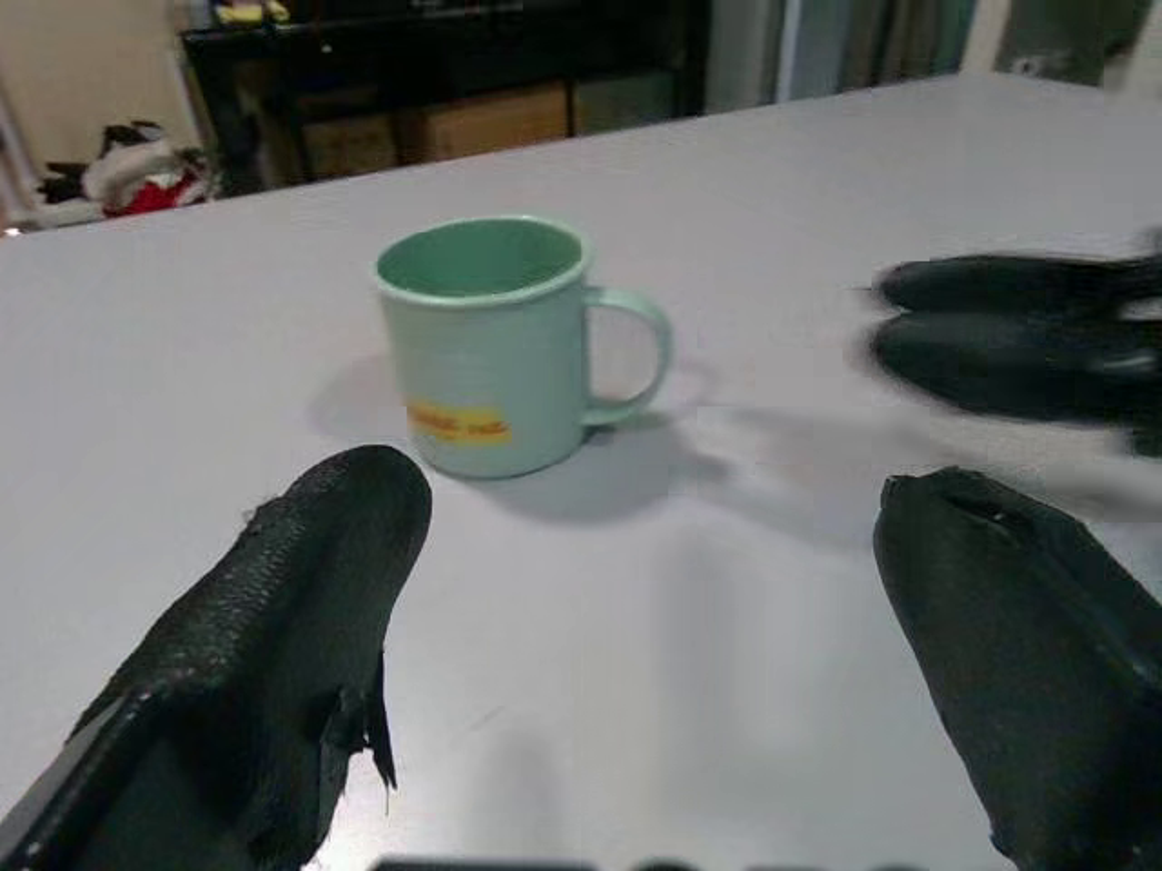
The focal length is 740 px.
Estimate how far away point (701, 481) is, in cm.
28.2
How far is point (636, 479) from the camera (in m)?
0.28
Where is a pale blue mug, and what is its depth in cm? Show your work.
Position in the image: (518, 376)
Edge pixels: (397, 369), (656, 306)
Size in the image = √((656 - 397)² + (369 - 306)²) = 267 px
Real size ≈ 9.7 cm
Depth = focal length × real size / size in the image = 740 × 9.7 / 267 = 26.9 cm
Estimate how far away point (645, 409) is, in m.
0.32
